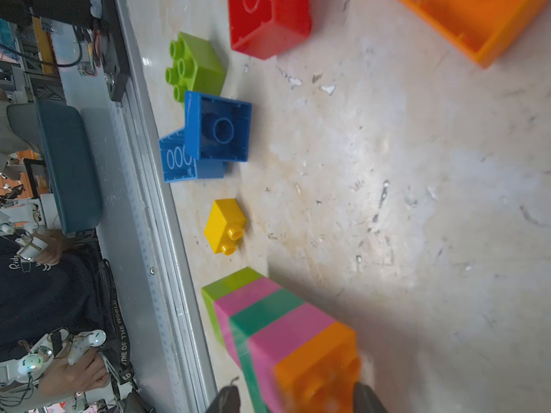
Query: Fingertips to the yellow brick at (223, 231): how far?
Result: Roughly 11.2 cm.
